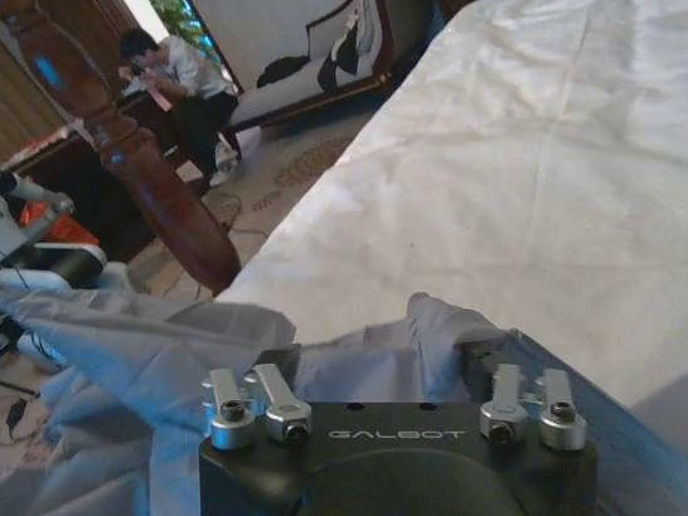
<question>Quick one: depth of the point at (39, 37), in cm?</question>
<answer>69 centimetres</answer>
<question>Tell me the distance between the camera and the point at (531, 228). I need it in cm.</question>
<answer>49 centimetres</answer>
<question>Identify the one closer to the camera: the point at (102, 281) or the point at (260, 110).</question>
<answer>The point at (102, 281)</answer>
<question>Okay, how far behind the point at (500, 69) does the point at (150, 251) sit, in cm?</question>
<answer>225 centimetres</answer>
<question>Depth to the point at (30, 186), please. I need it in cm.</question>
<answer>252 centimetres</answer>
<question>How far is the point at (150, 251) to the point at (30, 186), in cm?</question>
<answer>79 centimetres</answer>
<question>Estimate the distance that separates the point at (260, 110) and the point at (39, 37). I need it in cm.</question>
<answer>301 centimetres</answer>
